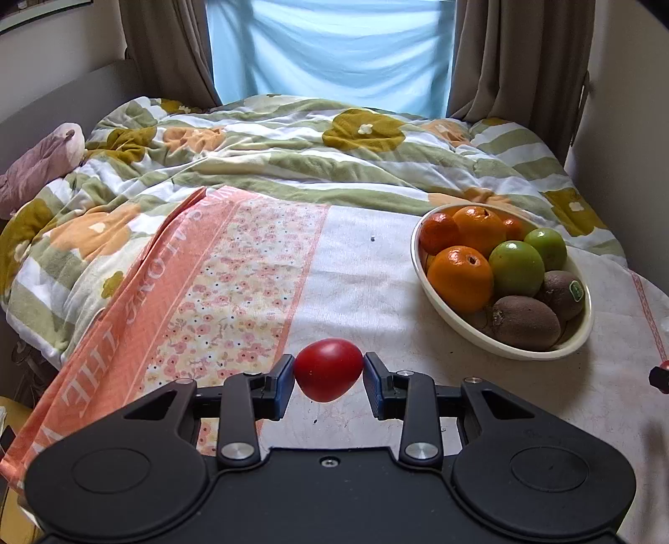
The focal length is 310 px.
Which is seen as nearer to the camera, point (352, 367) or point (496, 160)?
point (352, 367)

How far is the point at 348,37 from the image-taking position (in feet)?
3.520

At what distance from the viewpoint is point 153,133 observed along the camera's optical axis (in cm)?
85.0

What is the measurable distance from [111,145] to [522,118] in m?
1.592

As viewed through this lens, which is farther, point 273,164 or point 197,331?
point 273,164

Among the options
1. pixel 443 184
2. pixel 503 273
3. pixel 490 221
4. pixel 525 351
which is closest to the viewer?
pixel 525 351

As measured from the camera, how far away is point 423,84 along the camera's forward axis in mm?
1178

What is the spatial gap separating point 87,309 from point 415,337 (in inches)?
24.34

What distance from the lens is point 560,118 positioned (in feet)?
3.044

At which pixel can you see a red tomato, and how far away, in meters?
[328, 369], 0.130 meters

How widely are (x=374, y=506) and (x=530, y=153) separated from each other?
3.815 ft

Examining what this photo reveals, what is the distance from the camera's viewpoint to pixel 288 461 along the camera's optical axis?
5.9 centimetres

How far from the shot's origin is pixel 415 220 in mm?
353

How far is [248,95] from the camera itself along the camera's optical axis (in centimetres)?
132.9

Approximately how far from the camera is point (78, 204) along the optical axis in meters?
0.640

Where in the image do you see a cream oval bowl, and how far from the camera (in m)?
[468,331], 0.208 m

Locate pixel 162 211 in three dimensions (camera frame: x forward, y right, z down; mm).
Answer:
(707, -431, -205)

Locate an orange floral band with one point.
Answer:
(218,293)

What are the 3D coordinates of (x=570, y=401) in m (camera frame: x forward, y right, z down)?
(0.196, 0.208, 0.095)

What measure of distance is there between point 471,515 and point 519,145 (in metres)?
1.175
